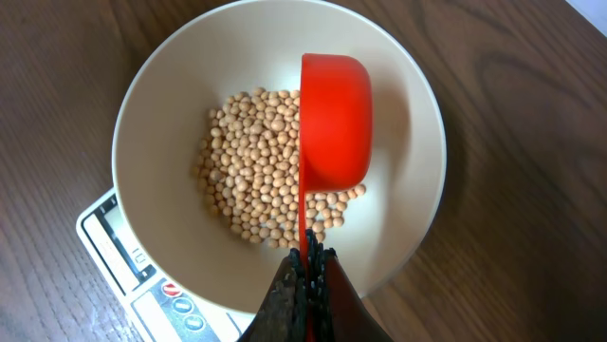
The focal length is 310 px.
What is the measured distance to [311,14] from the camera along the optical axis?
0.564 feet

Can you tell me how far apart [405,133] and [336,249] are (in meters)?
0.083

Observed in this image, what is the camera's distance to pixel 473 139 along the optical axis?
10.27 inches

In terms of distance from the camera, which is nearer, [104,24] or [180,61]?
[180,61]

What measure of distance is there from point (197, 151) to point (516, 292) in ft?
0.864

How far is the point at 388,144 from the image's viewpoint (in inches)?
7.79

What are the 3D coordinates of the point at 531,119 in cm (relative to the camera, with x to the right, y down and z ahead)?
(20.0, -4.3, 26.5)

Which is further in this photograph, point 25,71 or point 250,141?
point 25,71

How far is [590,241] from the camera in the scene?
0.806 ft

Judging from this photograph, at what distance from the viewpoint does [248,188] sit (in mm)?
208

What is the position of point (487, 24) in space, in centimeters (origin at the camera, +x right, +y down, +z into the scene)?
(17.2, -13.4, 28.2)

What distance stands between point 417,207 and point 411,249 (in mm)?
25

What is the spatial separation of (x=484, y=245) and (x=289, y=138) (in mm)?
177

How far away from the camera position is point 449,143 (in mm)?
260

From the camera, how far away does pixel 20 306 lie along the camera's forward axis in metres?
0.234

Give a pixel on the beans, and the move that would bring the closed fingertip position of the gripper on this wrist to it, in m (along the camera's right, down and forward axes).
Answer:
(251,180), offset (-0.033, -0.027, 0.116)

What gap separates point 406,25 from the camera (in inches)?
11.06

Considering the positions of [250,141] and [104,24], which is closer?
[250,141]

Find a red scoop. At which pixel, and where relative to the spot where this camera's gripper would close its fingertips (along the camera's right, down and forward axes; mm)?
(337, 119), offset (14, -53, 18)
